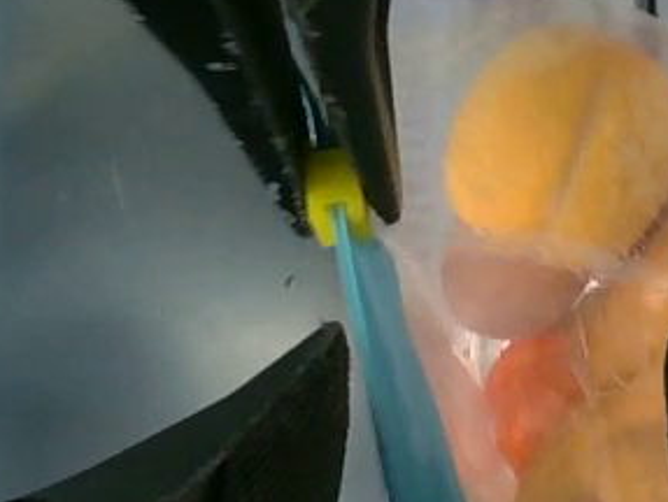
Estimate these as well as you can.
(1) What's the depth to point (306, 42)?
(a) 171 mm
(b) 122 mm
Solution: (b) 122 mm
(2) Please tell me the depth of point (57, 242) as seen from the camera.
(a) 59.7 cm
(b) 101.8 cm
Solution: (a) 59.7 cm
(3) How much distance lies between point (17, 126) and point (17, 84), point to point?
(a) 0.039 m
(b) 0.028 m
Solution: (b) 0.028 m
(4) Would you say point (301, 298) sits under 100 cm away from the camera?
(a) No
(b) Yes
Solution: (b) Yes
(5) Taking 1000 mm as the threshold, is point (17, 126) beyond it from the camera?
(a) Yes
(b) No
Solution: (b) No
